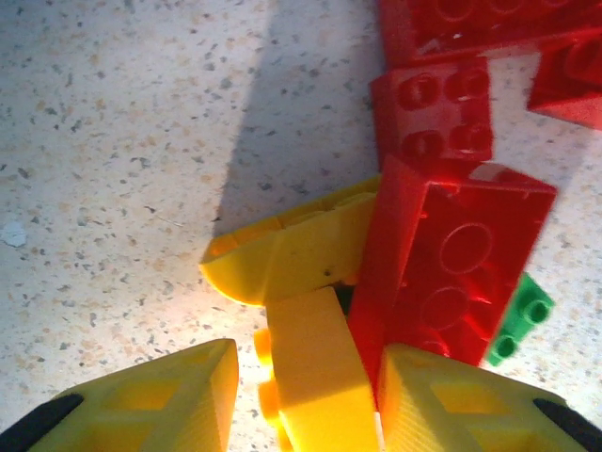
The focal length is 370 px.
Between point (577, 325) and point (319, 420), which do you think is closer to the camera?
point (319, 420)

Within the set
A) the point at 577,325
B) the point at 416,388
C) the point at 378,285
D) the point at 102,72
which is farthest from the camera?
the point at 577,325

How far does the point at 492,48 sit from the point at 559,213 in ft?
0.249

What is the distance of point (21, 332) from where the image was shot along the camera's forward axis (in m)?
0.121

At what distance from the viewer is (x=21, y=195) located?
0.114 metres

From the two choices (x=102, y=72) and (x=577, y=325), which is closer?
(x=102, y=72)

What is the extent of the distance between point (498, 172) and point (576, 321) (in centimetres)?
11.7

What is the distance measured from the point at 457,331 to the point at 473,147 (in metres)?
0.056

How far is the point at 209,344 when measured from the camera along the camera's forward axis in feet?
0.280

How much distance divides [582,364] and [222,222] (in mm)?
165

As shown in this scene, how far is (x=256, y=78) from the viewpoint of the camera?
0.390 ft

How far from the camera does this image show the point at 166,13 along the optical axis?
0.112 metres

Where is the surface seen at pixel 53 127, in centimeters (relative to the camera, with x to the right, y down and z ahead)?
(-7.7, -3.0, 11.2)

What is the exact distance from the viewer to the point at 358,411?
0.075 meters

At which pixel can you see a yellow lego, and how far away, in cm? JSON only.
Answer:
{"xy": [310, 330], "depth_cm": 8.8}

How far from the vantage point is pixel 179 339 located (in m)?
0.129

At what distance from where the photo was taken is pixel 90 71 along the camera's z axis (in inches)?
4.38

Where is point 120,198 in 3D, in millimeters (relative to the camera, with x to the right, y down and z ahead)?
(-59, -9, 119)
